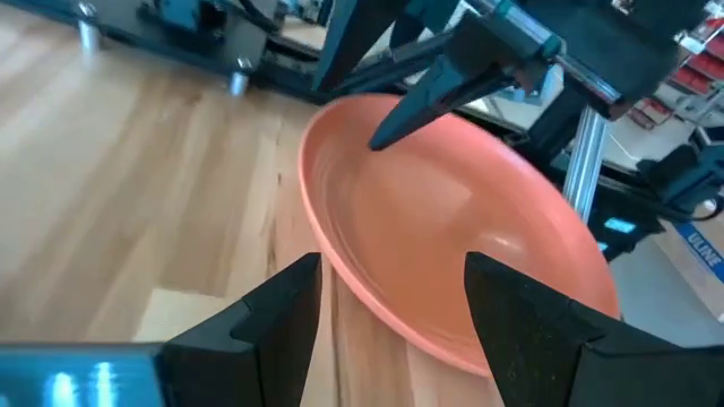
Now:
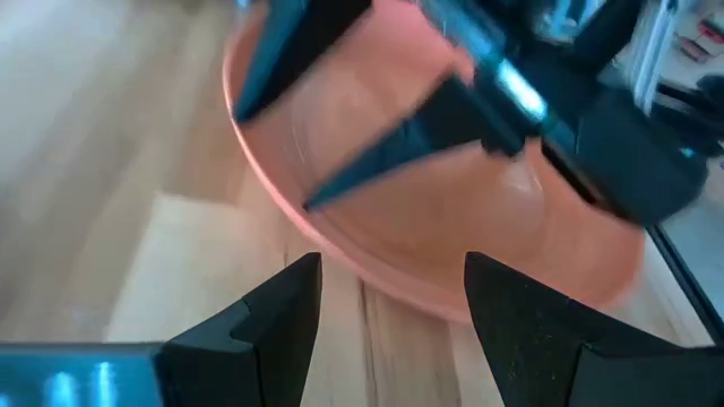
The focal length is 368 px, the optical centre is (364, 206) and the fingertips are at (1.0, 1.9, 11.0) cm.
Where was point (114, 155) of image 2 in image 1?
[114, 250]
